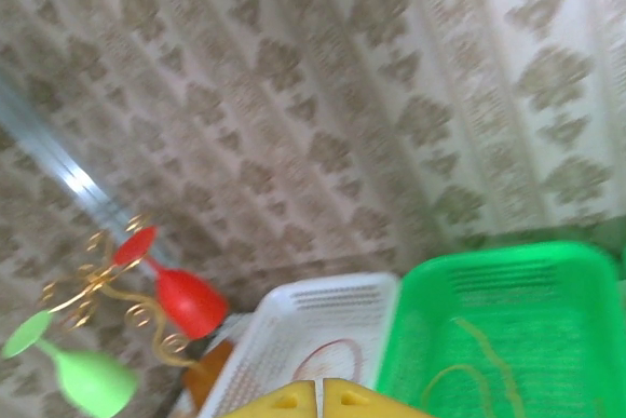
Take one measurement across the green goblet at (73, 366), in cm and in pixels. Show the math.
Physical size ≈ 18.3 cm
Edge pixels: (18, 328), (126, 403)
Size in the image = √((126 − 18)² + (403 − 328)²) = 131 px
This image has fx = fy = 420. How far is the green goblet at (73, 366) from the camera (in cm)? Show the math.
Distance = focal length × physical size / size in the image = 420 × 18.3 / 131 = 58.7 cm
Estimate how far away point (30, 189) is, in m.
0.747
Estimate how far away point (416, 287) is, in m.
0.609
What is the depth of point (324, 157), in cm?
60.3
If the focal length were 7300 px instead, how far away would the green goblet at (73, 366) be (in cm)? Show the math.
Distance = focal length × physical size / size in the image = 7300 × 18.3 / 131 = 1019.8 cm
